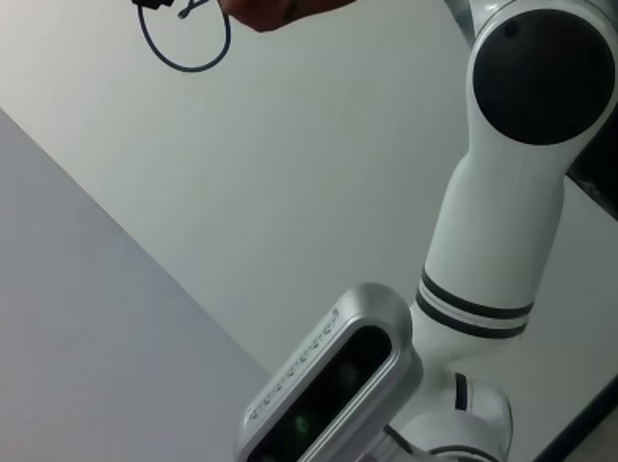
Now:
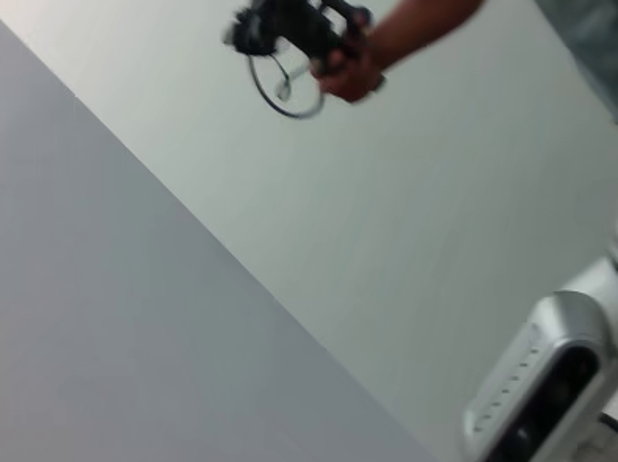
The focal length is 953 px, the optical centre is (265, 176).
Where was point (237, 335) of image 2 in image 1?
[125, 306]
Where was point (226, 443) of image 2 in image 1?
[114, 413]
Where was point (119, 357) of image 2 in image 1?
[5, 331]
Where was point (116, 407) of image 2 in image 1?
[2, 381]
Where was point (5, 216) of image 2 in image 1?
out of view
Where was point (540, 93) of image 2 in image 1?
[435, 60]
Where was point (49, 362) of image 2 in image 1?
out of view
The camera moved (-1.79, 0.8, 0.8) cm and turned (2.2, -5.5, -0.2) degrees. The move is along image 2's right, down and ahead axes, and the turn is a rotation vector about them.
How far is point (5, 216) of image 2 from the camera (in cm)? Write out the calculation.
In image 1: out of view, so can't triangulate
Depth ≈ 86.3 cm
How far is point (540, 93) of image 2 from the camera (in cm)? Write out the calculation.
In image 1: (435, 60)
Lens distortion: small
Without the rotation = (435, 60) rotated by (-2.2, 5.5, 0.2) degrees = (531, 96)
Parallax in x = 531 - 540 = -9 px, too small to triangulate
Depth ≈ 258.3 cm
